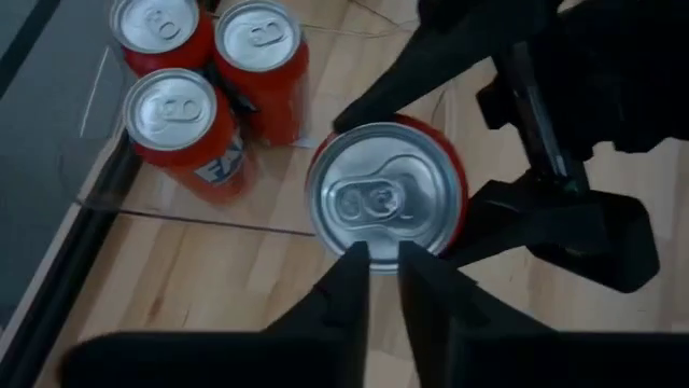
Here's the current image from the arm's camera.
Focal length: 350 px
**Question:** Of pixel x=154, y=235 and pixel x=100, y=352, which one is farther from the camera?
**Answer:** Pixel x=154, y=235

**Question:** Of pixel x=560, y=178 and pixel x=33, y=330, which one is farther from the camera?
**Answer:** Pixel x=33, y=330

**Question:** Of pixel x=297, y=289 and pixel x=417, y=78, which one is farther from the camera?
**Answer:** Pixel x=297, y=289

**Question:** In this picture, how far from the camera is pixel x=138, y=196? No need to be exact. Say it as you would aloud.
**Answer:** Three hundred nine millimetres

